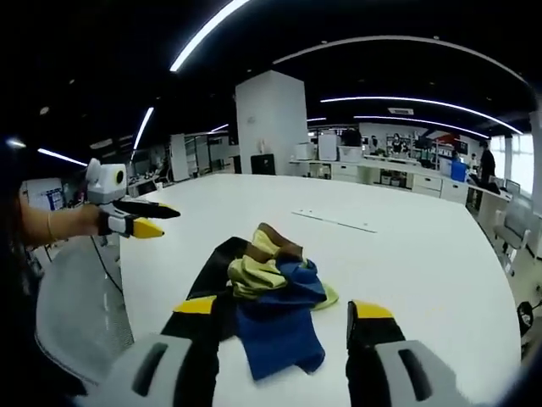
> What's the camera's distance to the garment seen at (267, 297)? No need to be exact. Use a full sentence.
The distance from the camera to the garment seen at (267, 297) is 23cm.
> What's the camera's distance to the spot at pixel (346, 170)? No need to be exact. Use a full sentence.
The distance from the camera to the spot at pixel (346, 170) is 221cm.
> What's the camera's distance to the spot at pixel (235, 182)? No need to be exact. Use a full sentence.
The distance from the camera to the spot at pixel (235, 182) is 130cm.
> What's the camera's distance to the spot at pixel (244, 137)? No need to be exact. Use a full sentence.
The distance from the camera to the spot at pixel (244, 137) is 307cm.
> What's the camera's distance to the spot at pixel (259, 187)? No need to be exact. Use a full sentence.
The distance from the camera to the spot at pixel (259, 187) is 105cm.
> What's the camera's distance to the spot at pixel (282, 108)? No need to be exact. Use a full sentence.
The distance from the camera to the spot at pixel (282, 108) is 263cm.
